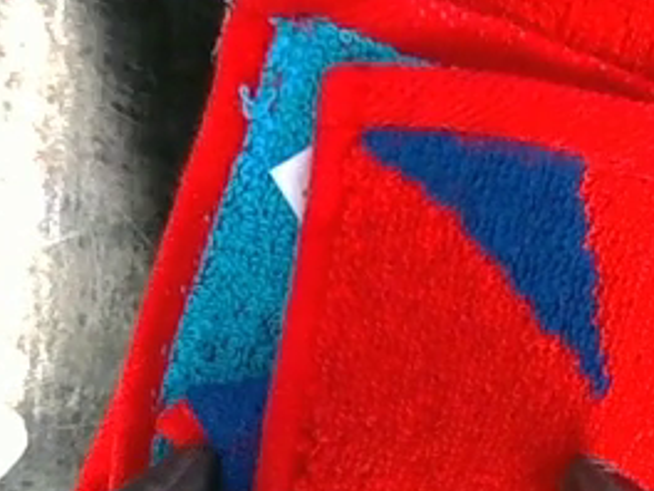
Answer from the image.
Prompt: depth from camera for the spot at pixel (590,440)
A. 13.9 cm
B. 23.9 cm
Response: A

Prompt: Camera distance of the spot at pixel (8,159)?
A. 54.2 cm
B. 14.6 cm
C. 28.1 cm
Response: B

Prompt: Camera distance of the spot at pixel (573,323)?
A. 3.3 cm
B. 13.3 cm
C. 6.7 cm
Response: B

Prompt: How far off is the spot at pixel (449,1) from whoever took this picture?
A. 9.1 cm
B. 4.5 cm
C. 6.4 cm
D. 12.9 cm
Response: D

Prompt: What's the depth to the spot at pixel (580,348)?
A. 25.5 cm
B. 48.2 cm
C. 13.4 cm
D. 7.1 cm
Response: C

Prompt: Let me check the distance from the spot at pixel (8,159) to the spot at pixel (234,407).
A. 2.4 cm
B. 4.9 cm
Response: B

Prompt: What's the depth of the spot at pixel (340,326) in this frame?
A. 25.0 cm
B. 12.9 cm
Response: B

